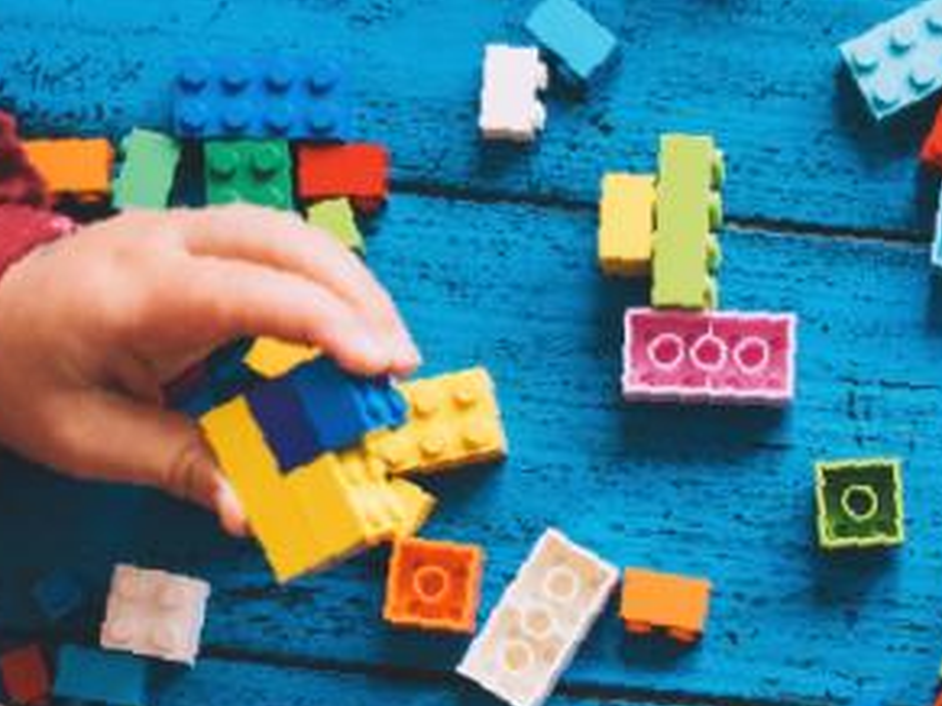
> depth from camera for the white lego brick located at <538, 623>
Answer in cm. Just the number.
52.5
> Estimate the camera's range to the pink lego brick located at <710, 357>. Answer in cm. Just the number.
52.7
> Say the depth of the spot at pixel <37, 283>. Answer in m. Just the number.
0.494
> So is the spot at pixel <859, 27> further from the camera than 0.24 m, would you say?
yep
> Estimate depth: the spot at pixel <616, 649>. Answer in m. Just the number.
0.531
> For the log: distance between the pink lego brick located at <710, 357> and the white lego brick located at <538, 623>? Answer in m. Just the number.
0.058
